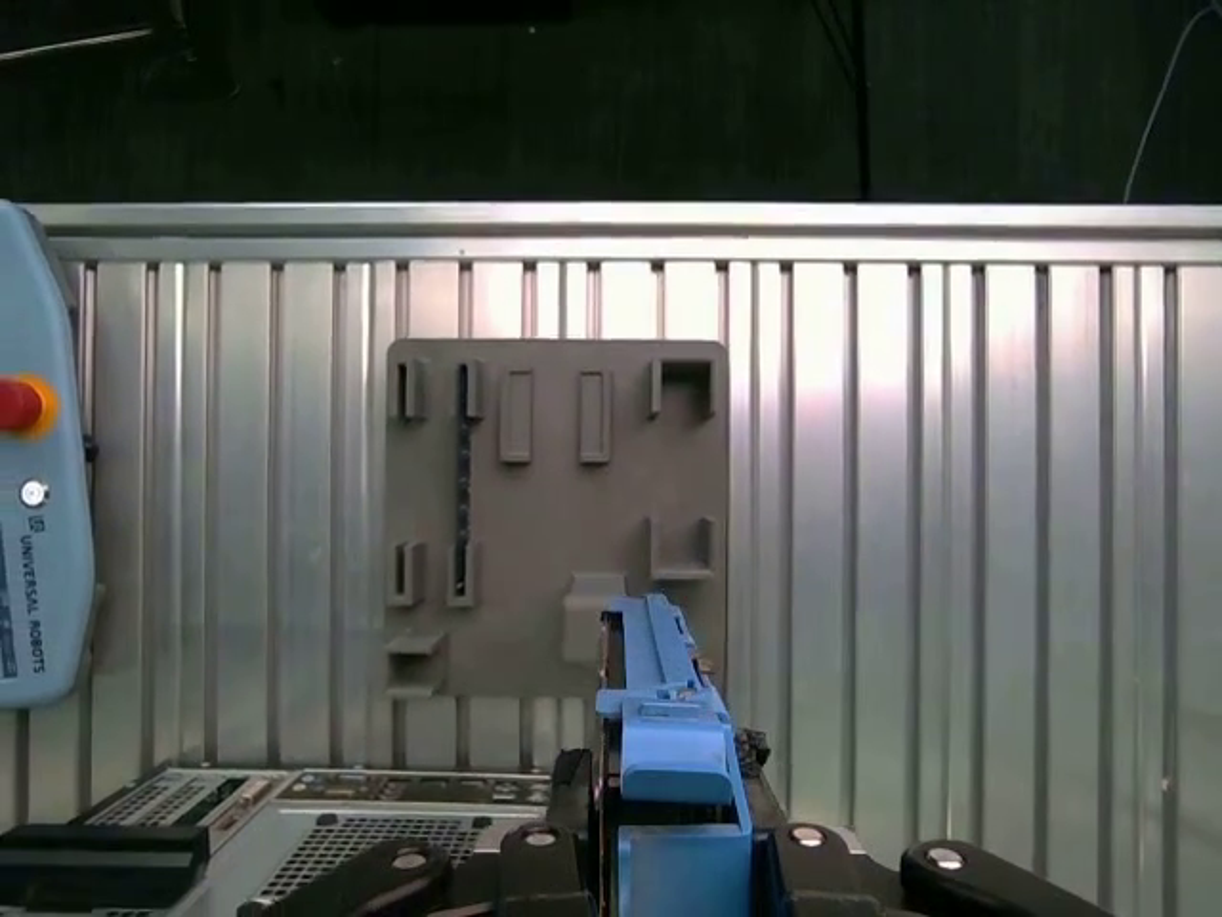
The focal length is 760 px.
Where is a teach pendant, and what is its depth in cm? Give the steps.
Position in the image: (41, 478)
Edge pixels: (48, 241), (48, 703)
Span in pixels = 703 - 241 = 462 px
Actual span ≈ 26.9 cm
Distance from the camera = focal length * actual span / span in pixels = 760 * 26.9 / 462 = 44.3 cm
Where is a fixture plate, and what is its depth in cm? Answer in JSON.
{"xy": [554, 516], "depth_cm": 45.5}
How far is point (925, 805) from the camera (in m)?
0.463
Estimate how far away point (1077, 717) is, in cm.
46.1
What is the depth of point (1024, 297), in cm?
46.4
